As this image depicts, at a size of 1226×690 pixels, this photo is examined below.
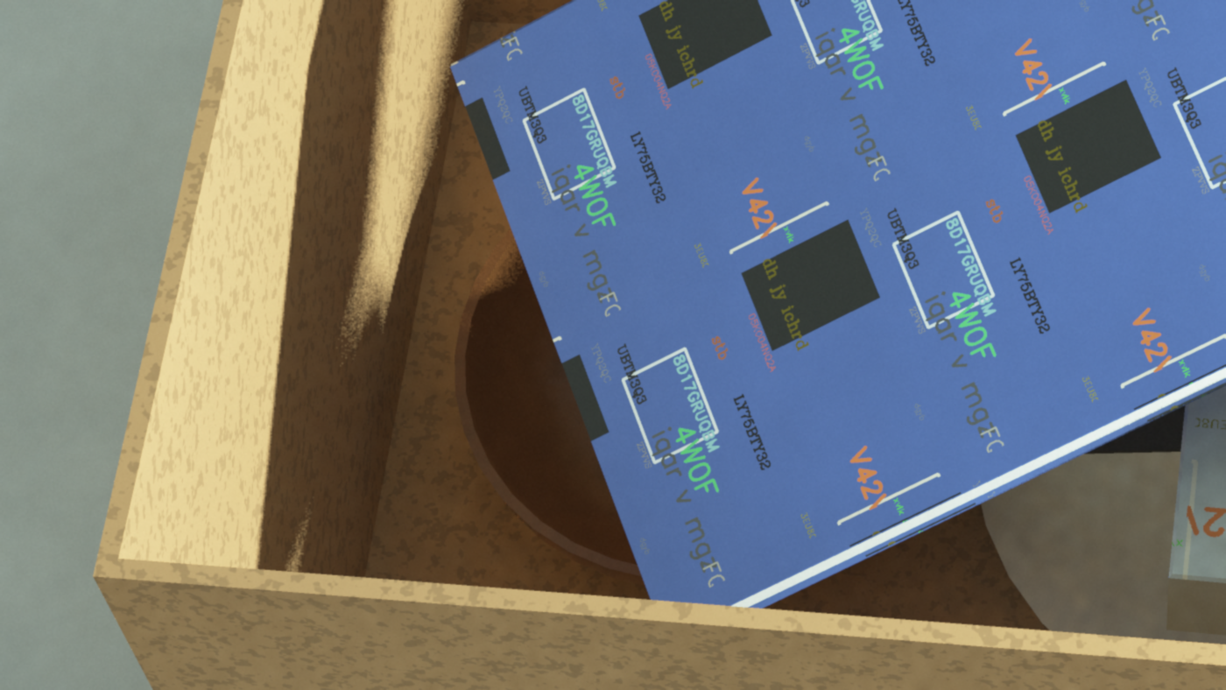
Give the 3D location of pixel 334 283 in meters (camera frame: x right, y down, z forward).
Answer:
(-0.075, -0.017, 1.120)

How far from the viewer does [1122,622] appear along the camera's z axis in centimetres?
112.4

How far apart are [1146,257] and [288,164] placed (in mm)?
229

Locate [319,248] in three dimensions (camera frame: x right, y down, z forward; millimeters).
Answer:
(-78, -26, 1102)

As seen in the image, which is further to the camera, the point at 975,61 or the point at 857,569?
the point at 857,569

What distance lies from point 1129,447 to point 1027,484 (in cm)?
8.5

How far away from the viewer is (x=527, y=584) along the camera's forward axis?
1169 millimetres

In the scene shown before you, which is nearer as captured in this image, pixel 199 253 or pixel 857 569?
pixel 199 253

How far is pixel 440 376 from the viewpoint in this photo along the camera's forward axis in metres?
1.206

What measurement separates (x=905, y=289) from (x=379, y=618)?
0.503 feet

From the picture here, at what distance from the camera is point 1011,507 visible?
1.150 metres

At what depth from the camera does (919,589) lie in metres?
1.153

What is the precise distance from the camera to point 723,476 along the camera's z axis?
3.274 ft

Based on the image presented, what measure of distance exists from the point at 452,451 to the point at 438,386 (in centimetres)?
2.2

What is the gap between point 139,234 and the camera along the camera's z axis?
4.101ft

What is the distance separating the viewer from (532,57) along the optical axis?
1.046m

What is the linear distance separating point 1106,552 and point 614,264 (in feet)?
0.634

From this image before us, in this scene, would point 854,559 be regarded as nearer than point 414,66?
Yes

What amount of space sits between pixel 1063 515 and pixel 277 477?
8.78 inches

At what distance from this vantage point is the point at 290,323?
1.078 metres

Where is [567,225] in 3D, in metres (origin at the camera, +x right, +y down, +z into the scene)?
(-0.011, -0.030, 1.030)
